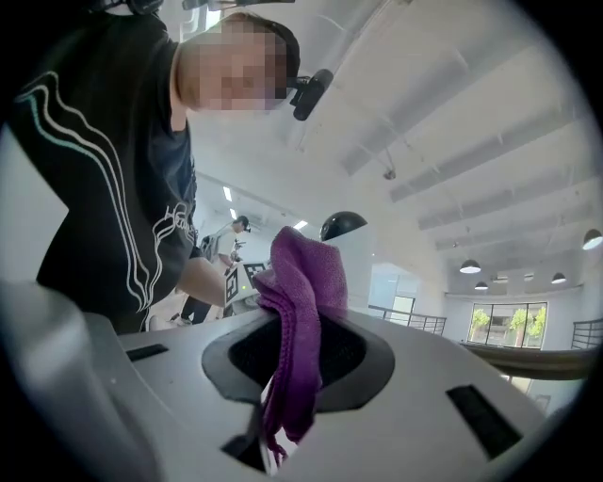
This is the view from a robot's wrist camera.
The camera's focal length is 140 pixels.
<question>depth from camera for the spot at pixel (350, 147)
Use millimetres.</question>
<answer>2654</answer>
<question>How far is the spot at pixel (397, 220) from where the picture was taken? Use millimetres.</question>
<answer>3778</answer>
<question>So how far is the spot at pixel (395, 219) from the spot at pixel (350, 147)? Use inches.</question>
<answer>97.7</answer>
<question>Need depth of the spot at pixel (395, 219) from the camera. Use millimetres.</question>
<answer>3754</answer>
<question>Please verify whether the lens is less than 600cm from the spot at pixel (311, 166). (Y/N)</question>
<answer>Y.</answer>
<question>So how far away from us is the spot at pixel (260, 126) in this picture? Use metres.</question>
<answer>2.578</answer>
